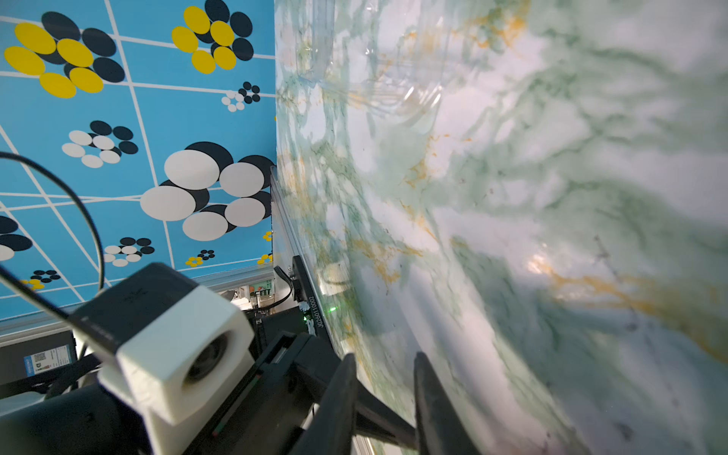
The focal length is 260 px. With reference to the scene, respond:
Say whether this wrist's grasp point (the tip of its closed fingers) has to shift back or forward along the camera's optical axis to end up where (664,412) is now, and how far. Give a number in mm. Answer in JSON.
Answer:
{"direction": "back", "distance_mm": 34}

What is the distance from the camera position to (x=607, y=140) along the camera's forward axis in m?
0.063

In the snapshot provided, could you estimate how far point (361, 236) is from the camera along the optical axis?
18.1 cm

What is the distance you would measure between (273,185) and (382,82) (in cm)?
41.4

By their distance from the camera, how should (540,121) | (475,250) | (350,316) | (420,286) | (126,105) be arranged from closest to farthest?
(540,121) → (475,250) → (420,286) → (350,316) → (126,105)

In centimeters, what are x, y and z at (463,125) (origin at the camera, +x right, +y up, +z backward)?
(3.3, 3.5, -9.8)

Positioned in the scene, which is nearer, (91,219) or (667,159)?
(667,159)

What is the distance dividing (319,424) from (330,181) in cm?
17.6

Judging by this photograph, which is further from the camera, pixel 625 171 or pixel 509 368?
pixel 509 368

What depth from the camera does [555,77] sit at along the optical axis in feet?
0.233

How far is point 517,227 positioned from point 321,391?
0.133 m

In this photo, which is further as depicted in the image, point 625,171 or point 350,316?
point 350,316

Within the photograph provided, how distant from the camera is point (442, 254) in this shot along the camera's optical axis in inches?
4.56

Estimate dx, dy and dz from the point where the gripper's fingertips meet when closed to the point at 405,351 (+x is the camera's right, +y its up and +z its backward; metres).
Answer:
(0.016, -0.021, -0.056)

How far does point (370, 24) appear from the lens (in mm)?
141

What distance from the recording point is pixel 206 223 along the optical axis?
526mm

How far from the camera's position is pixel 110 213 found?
43.0 cm

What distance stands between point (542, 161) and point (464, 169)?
0.028m

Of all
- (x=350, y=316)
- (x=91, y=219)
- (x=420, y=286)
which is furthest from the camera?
(x=91, y=219)

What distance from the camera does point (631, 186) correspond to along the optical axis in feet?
0.199

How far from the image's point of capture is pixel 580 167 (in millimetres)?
69

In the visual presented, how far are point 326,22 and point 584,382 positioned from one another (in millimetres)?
235

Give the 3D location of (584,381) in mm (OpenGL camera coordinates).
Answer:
(60, -43, -74)

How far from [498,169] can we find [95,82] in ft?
1.610

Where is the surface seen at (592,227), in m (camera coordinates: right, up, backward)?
(0.057, -0.001, -0.068)

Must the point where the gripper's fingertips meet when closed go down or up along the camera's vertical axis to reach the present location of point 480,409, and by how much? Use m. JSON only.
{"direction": "down", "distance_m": 0.024}

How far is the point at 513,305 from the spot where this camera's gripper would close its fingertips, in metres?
0.053
